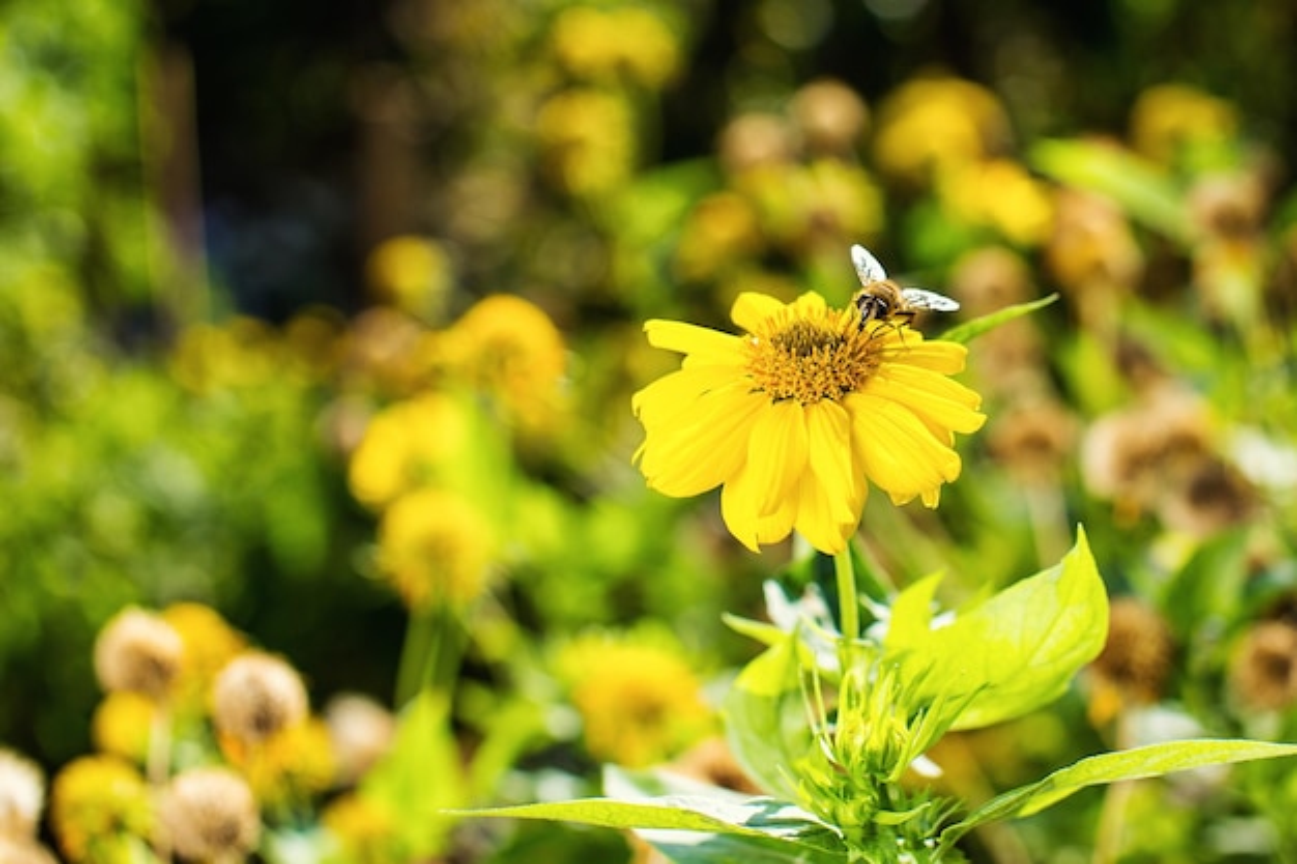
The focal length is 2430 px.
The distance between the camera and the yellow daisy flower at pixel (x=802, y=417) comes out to 0.377 m.
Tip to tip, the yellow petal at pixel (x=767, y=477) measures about 0.024 m.
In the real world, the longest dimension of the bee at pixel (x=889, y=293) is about 0.017 m.
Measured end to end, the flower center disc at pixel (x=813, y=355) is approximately 0.021 m.
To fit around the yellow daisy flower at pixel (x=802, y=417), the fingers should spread 0.053 m.
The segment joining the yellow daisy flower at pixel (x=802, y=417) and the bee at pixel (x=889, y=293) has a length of 0.037 m.
